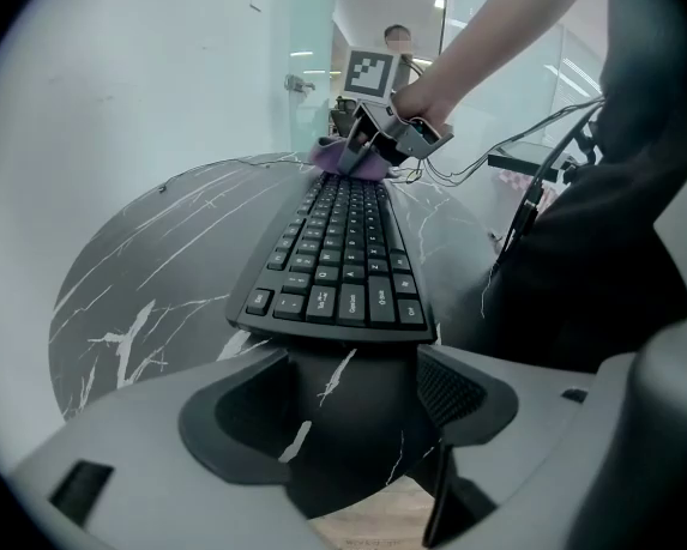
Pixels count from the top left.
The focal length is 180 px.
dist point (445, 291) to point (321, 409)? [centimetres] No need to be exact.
13 cm.
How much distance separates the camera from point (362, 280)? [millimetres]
128 mm.
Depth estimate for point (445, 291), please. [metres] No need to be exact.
0.15 m.
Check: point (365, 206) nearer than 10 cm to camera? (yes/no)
No.
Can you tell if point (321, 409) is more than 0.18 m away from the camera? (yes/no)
No.
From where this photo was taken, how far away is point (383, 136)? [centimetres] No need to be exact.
20 cm.
